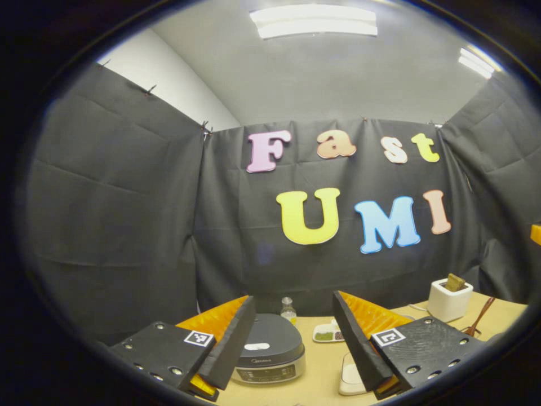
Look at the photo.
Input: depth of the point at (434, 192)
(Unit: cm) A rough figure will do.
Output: 79 cm.
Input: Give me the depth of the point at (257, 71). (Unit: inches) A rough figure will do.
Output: 76 in.
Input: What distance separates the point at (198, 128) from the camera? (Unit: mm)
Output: 1287 mm.
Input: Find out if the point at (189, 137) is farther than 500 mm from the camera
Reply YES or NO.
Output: YES.
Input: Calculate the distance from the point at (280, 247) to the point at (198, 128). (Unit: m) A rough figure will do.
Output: 1.22 m.
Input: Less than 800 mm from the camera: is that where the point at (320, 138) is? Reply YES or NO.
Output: NO.
